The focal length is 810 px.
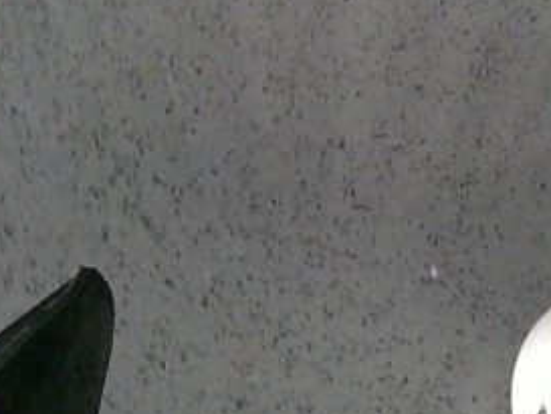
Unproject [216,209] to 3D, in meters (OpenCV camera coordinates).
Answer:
(-0.022, 0.000, 0.317)

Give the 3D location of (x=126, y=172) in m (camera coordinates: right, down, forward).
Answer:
(-0.058, -0.014, 0.324)

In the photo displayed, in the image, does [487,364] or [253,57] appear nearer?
[487,364]

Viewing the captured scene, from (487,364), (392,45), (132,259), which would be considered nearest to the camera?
(487,364)

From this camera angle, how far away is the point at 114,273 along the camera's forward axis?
0.312m

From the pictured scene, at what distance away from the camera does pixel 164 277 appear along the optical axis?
310 mm

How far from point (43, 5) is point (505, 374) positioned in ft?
0.801

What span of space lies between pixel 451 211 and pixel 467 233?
11 millimetres

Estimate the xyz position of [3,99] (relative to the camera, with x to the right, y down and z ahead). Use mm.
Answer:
(-111, -44, 339)

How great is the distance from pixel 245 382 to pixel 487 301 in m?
0.093

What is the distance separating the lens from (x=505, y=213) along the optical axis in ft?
1.009

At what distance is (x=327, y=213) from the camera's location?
313 millimetres

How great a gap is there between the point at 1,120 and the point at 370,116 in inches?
5.89

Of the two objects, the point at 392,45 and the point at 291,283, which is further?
the point at 392,45

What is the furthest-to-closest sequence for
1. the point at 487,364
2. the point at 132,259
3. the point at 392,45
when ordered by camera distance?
the point at 392,45 > the point at 132,259 > the point at 487,364

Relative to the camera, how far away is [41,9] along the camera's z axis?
35.3 centimetres

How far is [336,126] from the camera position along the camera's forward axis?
0.324 meters

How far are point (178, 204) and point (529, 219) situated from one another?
0.136 m

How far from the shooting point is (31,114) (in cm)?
33.6

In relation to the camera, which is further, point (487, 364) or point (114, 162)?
point (114, 162)

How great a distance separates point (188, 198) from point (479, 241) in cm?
11.3

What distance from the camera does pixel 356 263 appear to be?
1.003ft

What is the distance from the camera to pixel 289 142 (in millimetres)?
323
